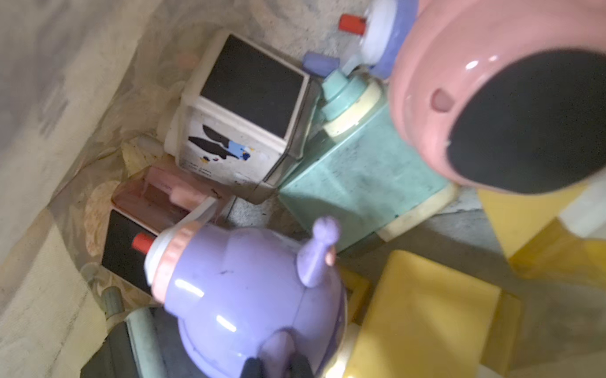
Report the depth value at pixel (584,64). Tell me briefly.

In camera coordinates, pixel (584,64) has a depth of 86 millimeters.

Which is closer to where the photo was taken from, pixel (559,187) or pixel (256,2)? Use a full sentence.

In the comparison between pixel (559,187) and pixel (256,2), the closer to the camera is pixel (559,187).

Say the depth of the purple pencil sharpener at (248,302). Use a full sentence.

The depth of the purple pencil sharpener at (248,302) is 97 millimeters.

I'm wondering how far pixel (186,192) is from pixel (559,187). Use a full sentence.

The vector from pixel (559,187) to pixel (186,192) has a length of 166 millimeters.

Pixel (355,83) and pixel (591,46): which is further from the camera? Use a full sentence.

Comparing pixel (591,46) and pixel (355,83), the more distant object is pixel (355,83).

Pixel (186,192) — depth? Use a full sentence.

The distance from the camera to pixel (186,192) comes out to 171 millimeters.

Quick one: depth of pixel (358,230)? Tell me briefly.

The camera is separated from pixel (358,230) by 167 millimeters.

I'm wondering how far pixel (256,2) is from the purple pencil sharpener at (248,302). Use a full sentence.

Measured point to point, the purple pencil sharpener at (248,302) and pixel (256,2) are 119 millimeters apart.

